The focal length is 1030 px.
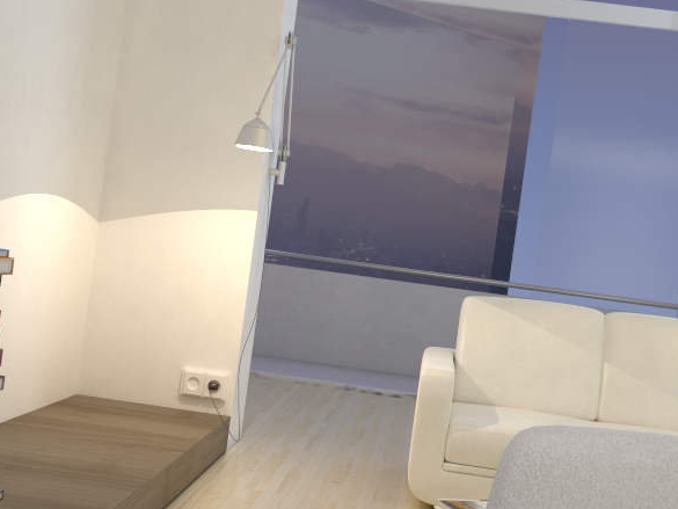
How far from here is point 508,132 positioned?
46.1ft

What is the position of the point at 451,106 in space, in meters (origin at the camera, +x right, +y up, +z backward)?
(1.47, 1.94, -13.45)

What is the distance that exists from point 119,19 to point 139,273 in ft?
3.70

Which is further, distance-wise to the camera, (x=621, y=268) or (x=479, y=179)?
(x=479, y=179)

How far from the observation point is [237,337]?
181 inches

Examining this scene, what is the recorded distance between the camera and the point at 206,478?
13.4 ft

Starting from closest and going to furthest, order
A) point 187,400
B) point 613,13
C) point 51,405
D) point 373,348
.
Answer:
1. point 51,405
2. point 187,400
3. point 613,13
4. point 373,348

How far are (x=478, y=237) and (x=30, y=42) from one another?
10658 millimetres

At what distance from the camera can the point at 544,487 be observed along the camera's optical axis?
834 millimetres

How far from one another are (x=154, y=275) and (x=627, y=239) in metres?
3.67

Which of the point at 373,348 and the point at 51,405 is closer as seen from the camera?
the point at 51,405

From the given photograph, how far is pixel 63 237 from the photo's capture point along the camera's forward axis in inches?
167

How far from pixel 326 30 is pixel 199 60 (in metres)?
7.87

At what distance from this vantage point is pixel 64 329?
4.40 m

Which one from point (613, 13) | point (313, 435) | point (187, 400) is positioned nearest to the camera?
point (187, 400)

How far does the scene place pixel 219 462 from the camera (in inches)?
173

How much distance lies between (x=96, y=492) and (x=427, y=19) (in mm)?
11418

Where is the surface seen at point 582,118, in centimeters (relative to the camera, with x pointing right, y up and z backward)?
(167, 93, -703)

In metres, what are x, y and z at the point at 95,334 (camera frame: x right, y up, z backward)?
(-1.10, -0.36, -4.66)

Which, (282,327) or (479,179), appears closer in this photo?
(282,327)

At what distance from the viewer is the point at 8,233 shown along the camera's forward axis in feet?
12.1

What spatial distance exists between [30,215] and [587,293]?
14.0 ft

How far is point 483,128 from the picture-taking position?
13.8 m
